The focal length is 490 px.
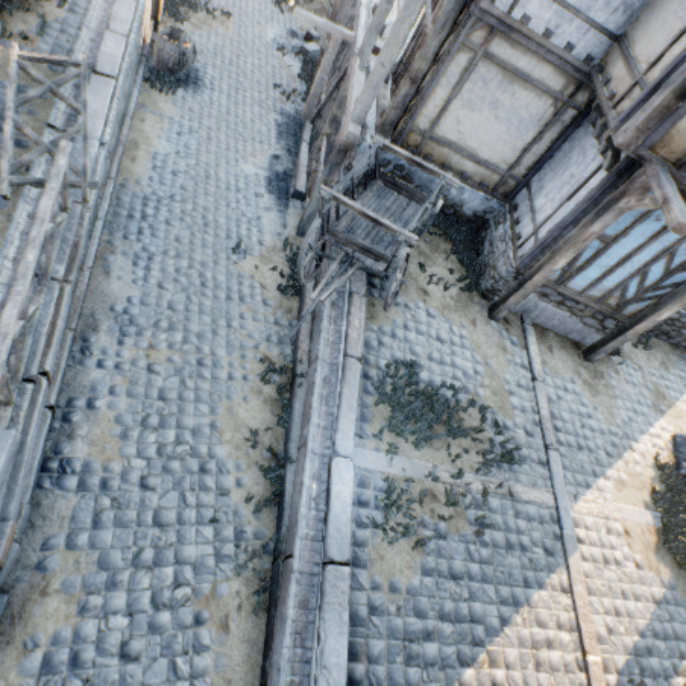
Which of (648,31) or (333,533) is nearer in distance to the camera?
(333,533)

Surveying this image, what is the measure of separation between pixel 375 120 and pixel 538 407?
6.79m

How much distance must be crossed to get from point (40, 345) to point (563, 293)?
29.2ft

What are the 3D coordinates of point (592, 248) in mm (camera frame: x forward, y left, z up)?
(8640, -4676, 1777)

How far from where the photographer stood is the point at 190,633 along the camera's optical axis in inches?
240

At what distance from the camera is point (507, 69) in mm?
8260

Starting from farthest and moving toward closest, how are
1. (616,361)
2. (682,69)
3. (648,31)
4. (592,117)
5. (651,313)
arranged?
(616,361)
(651,313)
(592,117)
(648,31)
(682,69)

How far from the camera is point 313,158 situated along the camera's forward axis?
44.5ft

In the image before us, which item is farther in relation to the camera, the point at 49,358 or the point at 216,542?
the point at 216,542

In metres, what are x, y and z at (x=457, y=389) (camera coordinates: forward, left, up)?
(8.31, -2.01, -0.79)

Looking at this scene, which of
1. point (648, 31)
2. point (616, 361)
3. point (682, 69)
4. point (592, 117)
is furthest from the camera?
point (616, 361)

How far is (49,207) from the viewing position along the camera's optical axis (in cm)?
586

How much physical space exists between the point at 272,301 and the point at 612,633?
8.34 meters

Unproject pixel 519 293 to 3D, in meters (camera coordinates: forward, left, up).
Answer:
(9.14, -3.45, 0.97)

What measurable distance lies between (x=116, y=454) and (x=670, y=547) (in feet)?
30.9

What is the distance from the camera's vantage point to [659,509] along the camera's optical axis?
8.88m

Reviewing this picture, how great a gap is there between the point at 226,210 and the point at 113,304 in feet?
13.6

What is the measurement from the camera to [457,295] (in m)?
9.85

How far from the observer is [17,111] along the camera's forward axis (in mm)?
7880

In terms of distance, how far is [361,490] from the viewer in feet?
22.5

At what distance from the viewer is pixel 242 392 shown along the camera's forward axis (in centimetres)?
863

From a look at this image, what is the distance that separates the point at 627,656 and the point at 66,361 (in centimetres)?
945

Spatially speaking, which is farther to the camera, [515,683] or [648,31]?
[648,31]
